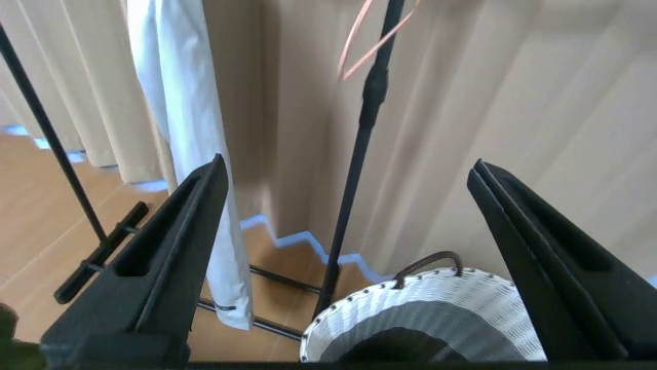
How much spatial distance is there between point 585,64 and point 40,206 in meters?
1.547

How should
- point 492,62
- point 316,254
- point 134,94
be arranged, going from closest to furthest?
point 492,62 < point 134,94 < point 316,254

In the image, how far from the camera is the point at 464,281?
0.673 metres

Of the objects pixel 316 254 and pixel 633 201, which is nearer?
pixel 633 201

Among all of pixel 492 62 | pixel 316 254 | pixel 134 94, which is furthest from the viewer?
pixel 316 254

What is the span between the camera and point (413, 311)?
0.790 metres

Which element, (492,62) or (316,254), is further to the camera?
(316,254)

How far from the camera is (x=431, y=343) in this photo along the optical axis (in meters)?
0.859

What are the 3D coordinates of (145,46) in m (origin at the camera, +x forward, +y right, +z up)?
(0.337, -0.186, 0.143)

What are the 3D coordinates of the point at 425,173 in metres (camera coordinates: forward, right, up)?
(0.869, 0.257, 0.034)

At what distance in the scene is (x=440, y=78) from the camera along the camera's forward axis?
68.6 cm

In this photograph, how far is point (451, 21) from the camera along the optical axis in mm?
606

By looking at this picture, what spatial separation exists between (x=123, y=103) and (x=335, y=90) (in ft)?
1.921

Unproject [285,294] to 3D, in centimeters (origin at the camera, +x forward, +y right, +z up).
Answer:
(106.1, -12.9, -34.3)

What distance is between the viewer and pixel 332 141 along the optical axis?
876 mm

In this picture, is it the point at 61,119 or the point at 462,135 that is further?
the point at 61,119

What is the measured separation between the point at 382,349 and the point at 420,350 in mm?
98

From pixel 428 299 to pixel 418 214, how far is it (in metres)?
0.298

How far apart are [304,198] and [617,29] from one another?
0.813 metres

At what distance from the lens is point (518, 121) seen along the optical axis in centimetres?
70.9

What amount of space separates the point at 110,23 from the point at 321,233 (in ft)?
2.737

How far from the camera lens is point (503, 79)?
658 mm

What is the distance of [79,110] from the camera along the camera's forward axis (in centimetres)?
101.0
